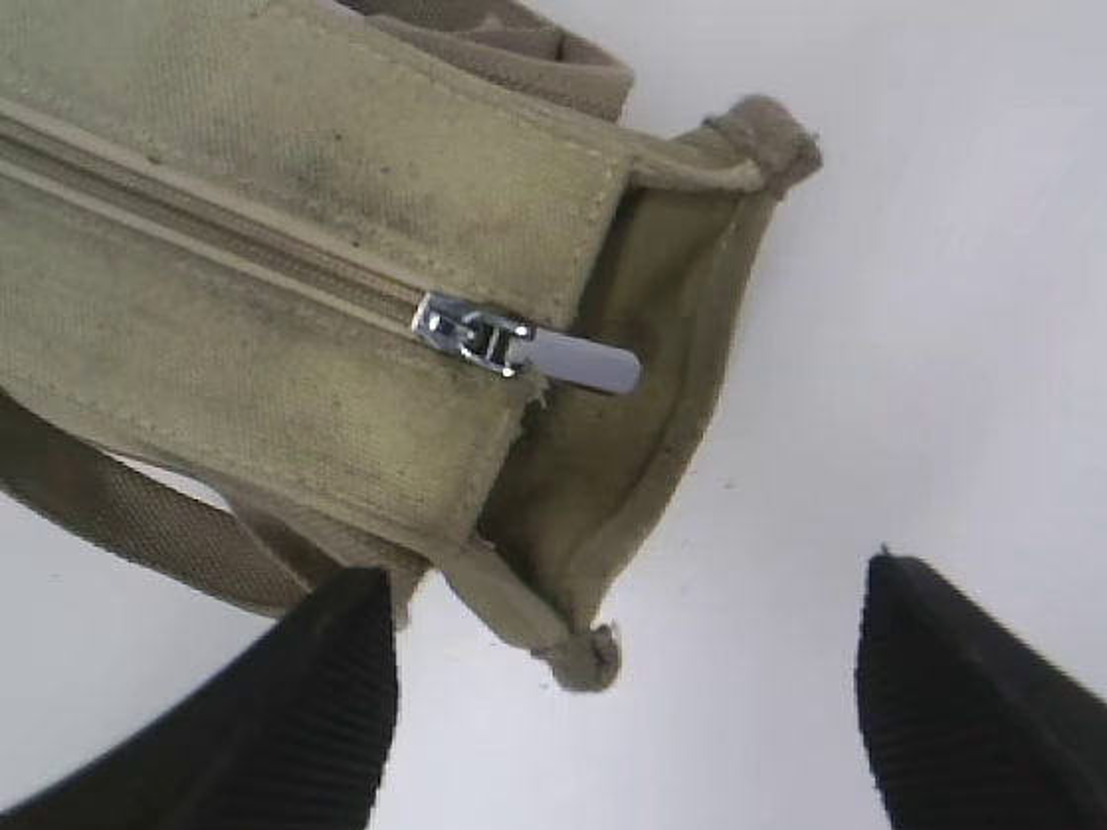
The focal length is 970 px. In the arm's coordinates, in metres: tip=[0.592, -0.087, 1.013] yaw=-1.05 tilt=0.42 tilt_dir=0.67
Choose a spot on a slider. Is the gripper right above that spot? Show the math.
Slider: pixel (474, 331)
Going straight down, the gripper lands at: (658, 501)
Error right in the picture ≈ -0.031 m
Error up in the picture ≈ 0.044 m
Picture right, in the arm's axes = (cos(yaw), sin(yaw)) = (cos(-1.05), sin(-1.05)) = (0.498, -0.867)
Picture up, in the arm's axes = (-sin(yaw), cos(yaw)) = (0.867, 0.498)
Move = error right * picture right + error up * picture up = -0.031 * (0.498, -0.867) + 0.044 * (0.867, 0.498) = (0.023, 0.049) m
New position = tip + move = (0.592, -0.087) + (0.023, 0.049) = (0.615, -0.038) m
Distance to move = sqrt(0.023^2 + 0.049^2) = 0.054 m
Lined up (within 0.02 m)? 0.054 >= 0.02, so no
